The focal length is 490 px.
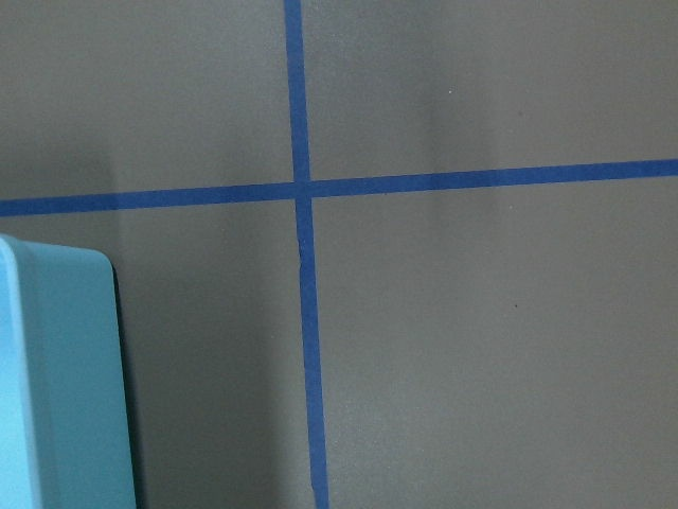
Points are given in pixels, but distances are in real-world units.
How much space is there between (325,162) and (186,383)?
0.529 feet

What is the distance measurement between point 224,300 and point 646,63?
29.6cm

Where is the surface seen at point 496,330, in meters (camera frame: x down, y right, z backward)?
(0.048, 0.097, -0.302)

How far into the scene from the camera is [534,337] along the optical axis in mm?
302

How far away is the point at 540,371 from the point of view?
0.303 metres

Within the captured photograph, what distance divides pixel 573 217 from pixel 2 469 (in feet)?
1.261

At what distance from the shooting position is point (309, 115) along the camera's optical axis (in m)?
0.298

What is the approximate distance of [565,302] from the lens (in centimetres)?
30.2

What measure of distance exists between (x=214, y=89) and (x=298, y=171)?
0.233 feet

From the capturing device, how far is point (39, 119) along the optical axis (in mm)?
298

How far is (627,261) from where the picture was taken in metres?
0.300

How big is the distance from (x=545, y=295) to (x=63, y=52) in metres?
0.331

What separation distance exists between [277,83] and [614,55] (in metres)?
0.206

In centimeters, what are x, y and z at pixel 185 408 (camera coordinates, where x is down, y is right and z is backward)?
(9.7, -9.5, -30.4)

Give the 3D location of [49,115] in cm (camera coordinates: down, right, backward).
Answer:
(-8.4, -17.8, -29.8)

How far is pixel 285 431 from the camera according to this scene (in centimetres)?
30.4

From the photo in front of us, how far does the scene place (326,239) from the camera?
301mm

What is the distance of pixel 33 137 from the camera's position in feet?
0.980
